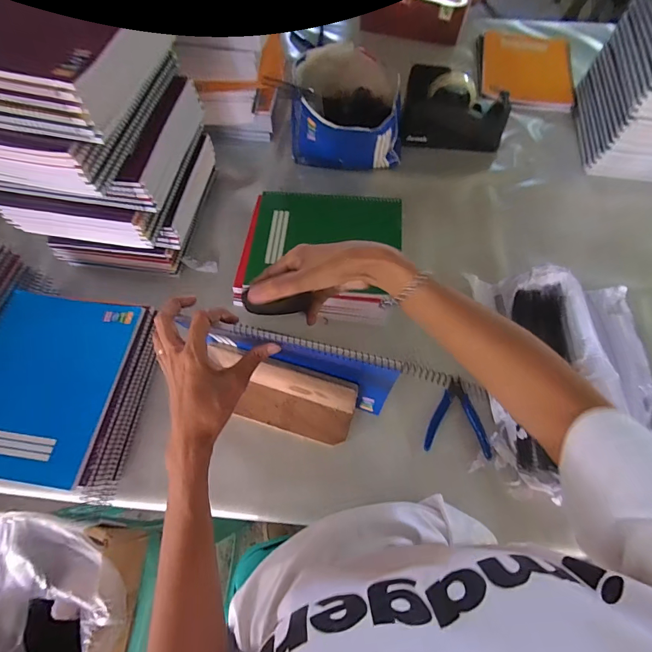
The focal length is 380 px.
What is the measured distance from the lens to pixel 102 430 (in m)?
0.482

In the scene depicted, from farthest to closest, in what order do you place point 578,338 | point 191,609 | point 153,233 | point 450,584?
point 578,338 > point 153,233 > point 191,609 > point 450,584

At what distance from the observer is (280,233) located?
633 millimetres

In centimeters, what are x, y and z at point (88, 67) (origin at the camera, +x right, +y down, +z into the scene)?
(-22.1, -24.1, 35.2)

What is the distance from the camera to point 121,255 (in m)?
0.598

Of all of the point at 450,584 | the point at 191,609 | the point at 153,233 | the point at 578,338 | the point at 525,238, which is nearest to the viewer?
the point at 450,584

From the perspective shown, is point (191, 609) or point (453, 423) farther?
point (453, 423)

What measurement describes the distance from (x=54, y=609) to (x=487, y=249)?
86.5 centimetres

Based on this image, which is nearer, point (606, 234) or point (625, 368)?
point (625, 368)

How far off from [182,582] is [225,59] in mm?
725

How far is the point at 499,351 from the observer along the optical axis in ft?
1.085

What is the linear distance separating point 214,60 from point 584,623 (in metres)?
0.791

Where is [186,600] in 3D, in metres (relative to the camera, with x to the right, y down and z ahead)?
(-0.116, 0.227, 0.313)

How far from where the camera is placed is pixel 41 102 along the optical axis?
34.8 cm

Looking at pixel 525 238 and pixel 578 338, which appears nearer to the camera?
pixel 578 338

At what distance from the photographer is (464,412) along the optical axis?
54.1cm

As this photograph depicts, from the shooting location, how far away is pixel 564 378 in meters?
0.306

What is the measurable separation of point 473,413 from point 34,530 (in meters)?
0.645

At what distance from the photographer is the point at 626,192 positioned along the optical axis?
0.678 metres

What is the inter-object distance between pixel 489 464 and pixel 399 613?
32.7cm

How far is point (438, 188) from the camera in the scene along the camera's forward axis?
704 mm

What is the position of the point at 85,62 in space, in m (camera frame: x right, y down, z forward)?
(-0.225, -0.247, 0.355)

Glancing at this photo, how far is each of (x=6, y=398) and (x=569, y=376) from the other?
0.669 metres
